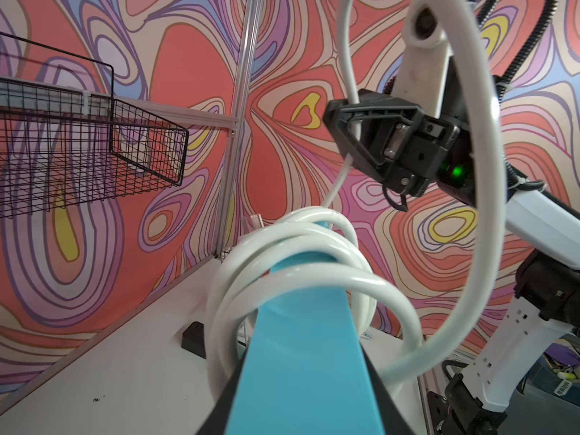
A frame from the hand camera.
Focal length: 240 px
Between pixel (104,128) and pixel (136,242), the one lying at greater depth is pixel (136,242).
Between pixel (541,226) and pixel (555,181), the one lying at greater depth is pixel (555,181).
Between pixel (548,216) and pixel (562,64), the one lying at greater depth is pixel (562,64).
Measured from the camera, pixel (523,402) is 629 mm away.
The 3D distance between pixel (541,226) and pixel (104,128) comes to 696 mm.
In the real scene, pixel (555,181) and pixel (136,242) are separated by 1037 mm, point to point.
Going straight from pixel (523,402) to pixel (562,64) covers 795 mm.
